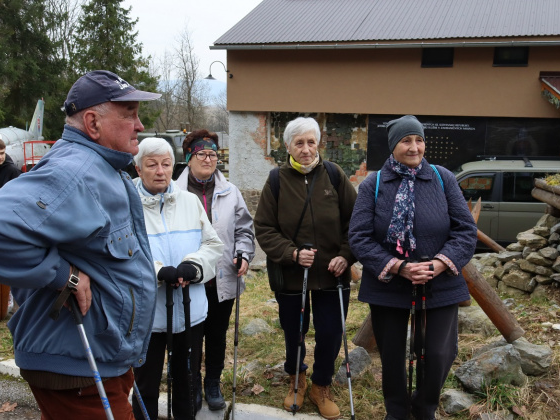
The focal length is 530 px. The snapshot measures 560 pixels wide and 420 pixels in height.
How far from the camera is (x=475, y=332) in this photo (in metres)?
4.70

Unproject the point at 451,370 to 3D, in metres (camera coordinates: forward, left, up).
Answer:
(3.99, -1.27, -1.19)

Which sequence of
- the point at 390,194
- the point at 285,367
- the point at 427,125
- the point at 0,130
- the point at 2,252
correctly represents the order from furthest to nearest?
the point at 0,130 → the point at 427,125 → the point at 285,367 → the point at 390,194 → the point at 2,252

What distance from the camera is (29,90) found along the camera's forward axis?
2271 cm

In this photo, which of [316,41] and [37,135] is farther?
[37,135]

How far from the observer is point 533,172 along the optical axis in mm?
10118

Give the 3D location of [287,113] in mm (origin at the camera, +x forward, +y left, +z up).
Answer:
(16603, -229, 2998)

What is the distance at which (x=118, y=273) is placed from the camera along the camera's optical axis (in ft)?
6.77

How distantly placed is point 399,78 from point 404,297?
43.0 ft

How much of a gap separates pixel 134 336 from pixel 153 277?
253mm

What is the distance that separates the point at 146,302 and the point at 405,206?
1662 mm

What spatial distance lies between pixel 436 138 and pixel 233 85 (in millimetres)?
6341

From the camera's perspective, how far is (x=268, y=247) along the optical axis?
3.64 meters

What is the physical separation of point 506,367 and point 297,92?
44.2ft

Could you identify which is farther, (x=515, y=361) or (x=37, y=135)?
(x=37, y=135)

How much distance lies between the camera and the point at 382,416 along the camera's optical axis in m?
3.57

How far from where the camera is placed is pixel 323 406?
3.62 m

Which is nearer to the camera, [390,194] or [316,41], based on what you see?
[390,194]

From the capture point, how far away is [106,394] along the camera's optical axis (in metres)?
2.14

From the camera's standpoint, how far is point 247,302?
6637 mm

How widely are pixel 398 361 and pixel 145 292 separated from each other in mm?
1757

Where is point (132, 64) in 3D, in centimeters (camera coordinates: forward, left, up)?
(2426, 674, 665)

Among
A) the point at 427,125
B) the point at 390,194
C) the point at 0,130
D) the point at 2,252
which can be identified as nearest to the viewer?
the point at 2,252
